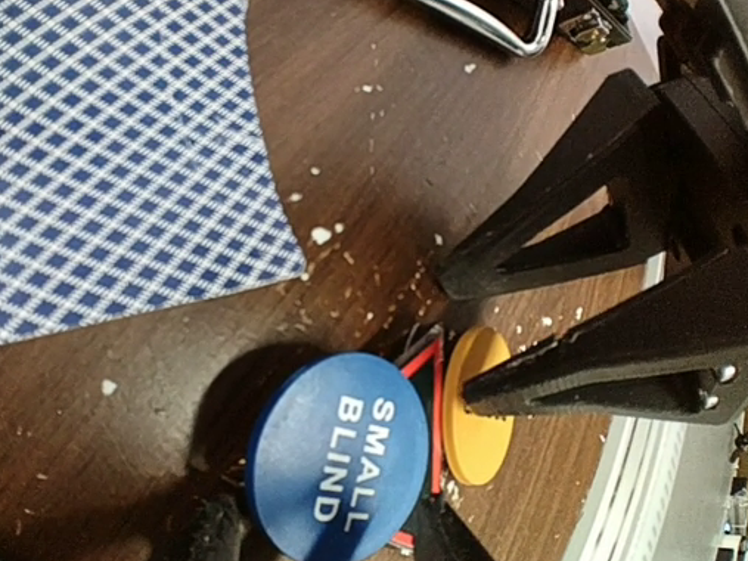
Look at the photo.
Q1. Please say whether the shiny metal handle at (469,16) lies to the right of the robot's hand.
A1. yes

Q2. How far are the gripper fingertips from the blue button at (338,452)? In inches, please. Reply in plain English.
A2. The distance separating the blue button at (338,452) from the fingertips is 0.6 in.

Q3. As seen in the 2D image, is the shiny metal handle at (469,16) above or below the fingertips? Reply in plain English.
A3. In the 2D image, the shiny metal handle at (469,16) is above the fingertips.

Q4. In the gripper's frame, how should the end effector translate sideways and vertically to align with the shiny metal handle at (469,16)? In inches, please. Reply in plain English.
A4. In the gripper's frame, pointing the fingers straight at the shiny metal handle at (469,16) calls for a shift of 2.1 in to the right and 4.0 in up.

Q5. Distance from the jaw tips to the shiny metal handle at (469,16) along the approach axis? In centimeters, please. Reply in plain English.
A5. Along the gripper's pointing direction, the shiny metal handle at (469,16) lies ahead of the fingertips by 12.8 cm.

